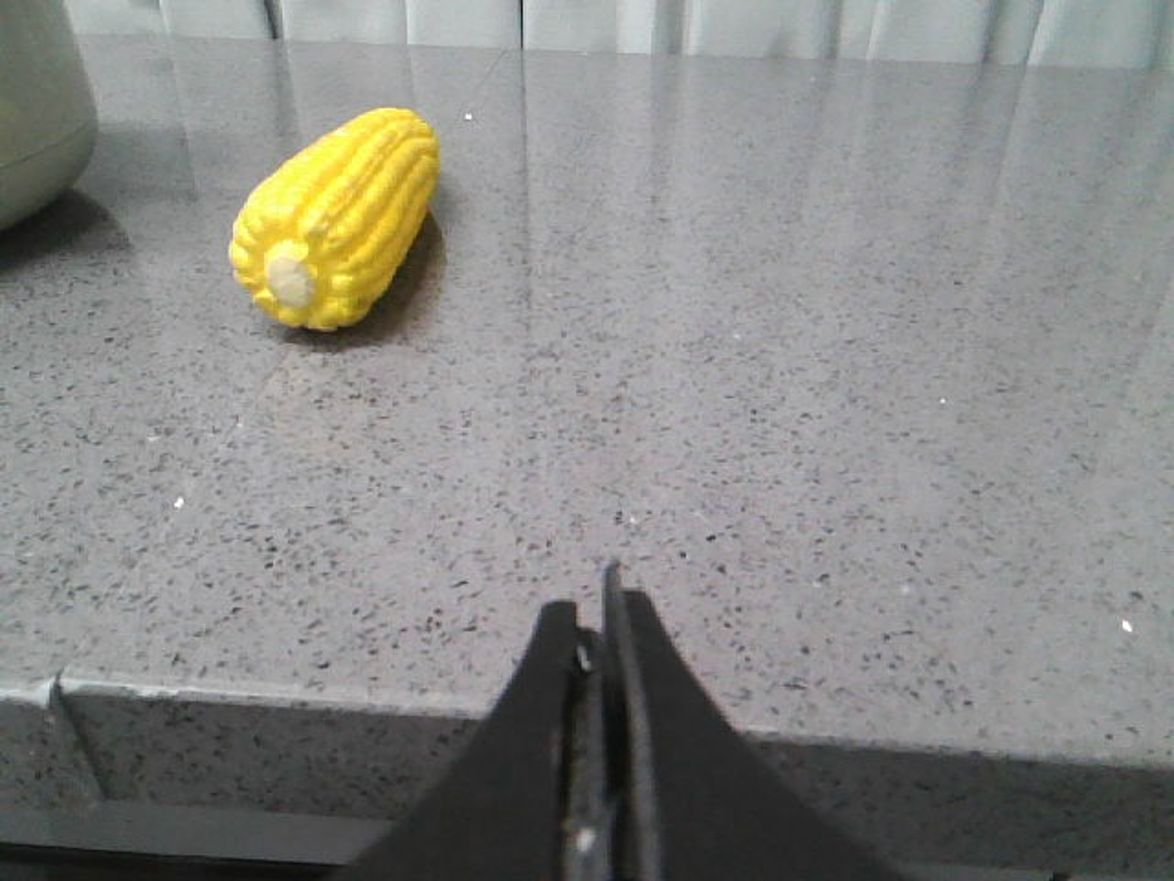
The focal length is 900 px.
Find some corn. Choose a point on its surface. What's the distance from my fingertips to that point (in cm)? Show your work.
Where the fingertips would meet: at (604, 667), depth ≈ 11.7 cm
Corn: at (342, 217), depth ≈ 28.6 cm
Forward = object depth − fingertip depth = 28.6 − 11.7 = 16.9 cm
Right of the fingertips ≈ -7.8 cm
Down from the fingertips ≈ -9.6 cm
Straight-line distance = √(forward² + right² + down²) = √(16.9² + (-7.8)² + (-9.6)²) = 20.9 cm
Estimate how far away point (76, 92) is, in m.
0.37
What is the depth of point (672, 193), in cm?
43.6
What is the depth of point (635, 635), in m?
0.10
